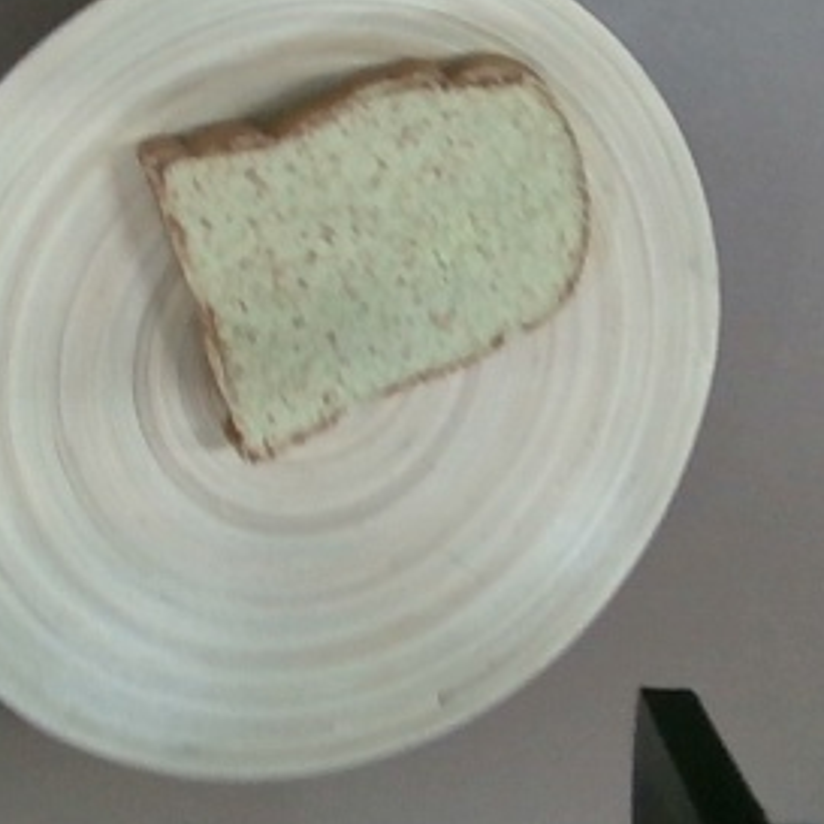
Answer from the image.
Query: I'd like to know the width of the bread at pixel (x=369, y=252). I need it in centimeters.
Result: about 14cm
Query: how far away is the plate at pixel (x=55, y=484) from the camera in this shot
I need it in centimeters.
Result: about 39cm
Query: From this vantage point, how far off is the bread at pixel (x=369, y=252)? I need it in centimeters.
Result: about 39cm
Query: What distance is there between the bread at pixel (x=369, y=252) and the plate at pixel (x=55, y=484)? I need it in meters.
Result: about 0.13m
